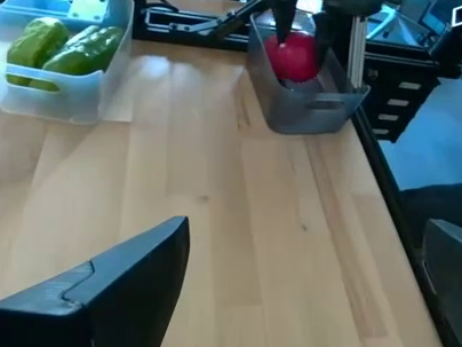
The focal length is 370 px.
The width across the round red tomato works out to 6.3 cm.
Between the white basket at (x=74, y=104) and the grey translucent basket at (x=309, y=108), the one closer to the camera is the white basket.
Seen from the camera, the round red tomato lies at a depth of 51.3 cm.
